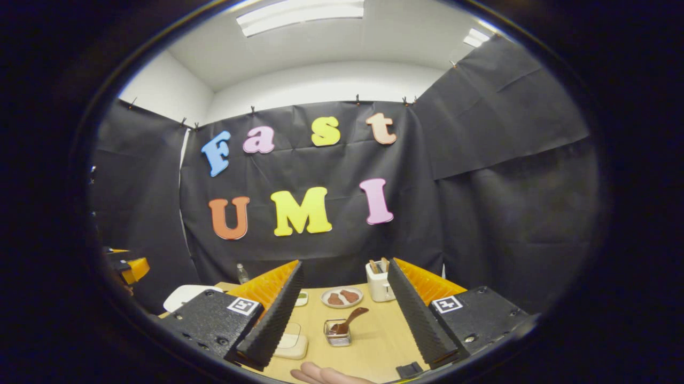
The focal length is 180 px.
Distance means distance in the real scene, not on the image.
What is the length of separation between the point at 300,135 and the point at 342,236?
0.790 meters

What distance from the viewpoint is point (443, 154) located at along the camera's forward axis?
91.8 cm

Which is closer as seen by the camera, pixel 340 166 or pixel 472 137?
pixel 472 137

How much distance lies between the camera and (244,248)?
924mm

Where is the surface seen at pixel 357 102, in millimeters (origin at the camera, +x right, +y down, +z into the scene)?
(103, -823, 1136)

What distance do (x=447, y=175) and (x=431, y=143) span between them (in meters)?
0.283

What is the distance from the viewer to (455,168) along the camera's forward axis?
0.842m

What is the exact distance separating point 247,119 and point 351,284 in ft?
4.998

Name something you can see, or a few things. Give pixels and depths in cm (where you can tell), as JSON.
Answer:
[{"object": "chopstick holder", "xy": [337, 333]}, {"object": "toaster", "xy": [378, 282], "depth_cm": 62.8}, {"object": "cream rectangular container", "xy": [291, 345]}, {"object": "plate", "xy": [342, 297], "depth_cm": 70.9}]

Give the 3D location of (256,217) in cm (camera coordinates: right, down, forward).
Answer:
(-54.3, 15.2, 97.1)

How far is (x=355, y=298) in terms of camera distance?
0.679 meters

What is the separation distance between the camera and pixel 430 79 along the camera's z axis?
1.284 meters

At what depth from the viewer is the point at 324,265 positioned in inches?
39.23

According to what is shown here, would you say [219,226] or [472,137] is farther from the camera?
[219,226]

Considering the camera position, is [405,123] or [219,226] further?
[405,123]

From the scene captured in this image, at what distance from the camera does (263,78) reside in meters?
1.246

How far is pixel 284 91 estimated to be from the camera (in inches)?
45.11

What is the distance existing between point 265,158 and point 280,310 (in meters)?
1.111
